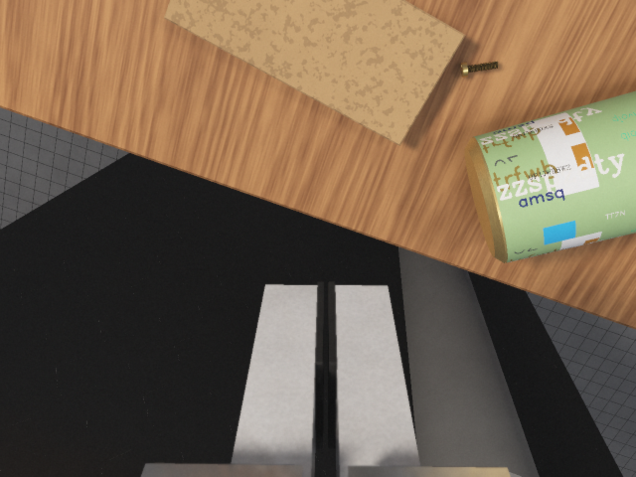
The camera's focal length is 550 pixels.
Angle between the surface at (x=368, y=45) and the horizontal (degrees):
0
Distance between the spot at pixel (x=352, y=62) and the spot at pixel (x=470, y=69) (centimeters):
6.2
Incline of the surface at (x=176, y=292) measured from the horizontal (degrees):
90
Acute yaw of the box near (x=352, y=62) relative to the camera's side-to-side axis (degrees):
27
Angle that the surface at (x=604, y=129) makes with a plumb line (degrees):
37
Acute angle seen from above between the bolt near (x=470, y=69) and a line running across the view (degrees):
9
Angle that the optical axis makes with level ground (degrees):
66
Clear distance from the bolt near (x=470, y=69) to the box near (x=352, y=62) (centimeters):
0.8
